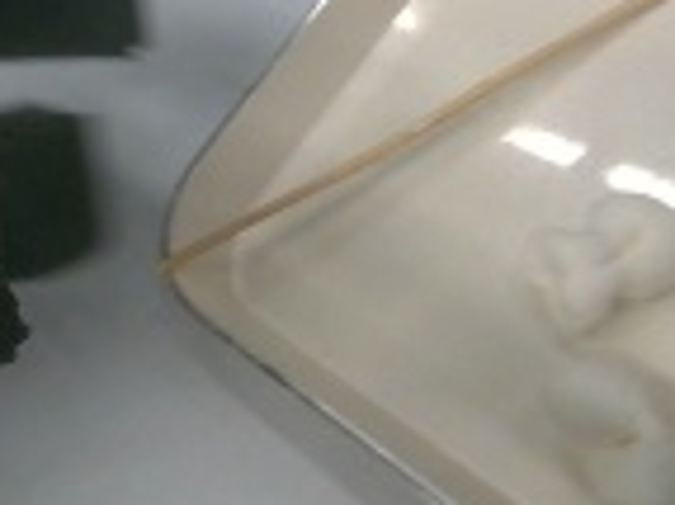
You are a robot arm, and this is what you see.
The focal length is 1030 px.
Need the closer of the spot at (266, 441) and the spot at (304, 2) to the camera. The spot at (266, 441).
distance from camera to the spot at (611, 73)? Roughly is fine. 0.22 metres.
How far off is the spot at (195, 474) from whoever took this picture? Roughly is fine. 0.22 metres.
The spot at (73, 389) is how far from the camera? Roughly is fine. 0.25 metres.
i need the depth for the spot at (313, 40)
Roughly is fine. 0.24 metres.
Depth to the spot at (304, 214), please. Roughly is fine. 0.24 metres.
need distance the spot at (611, 73) to the spot at (195, 474)
Roughly is fine. 0.12 metres.
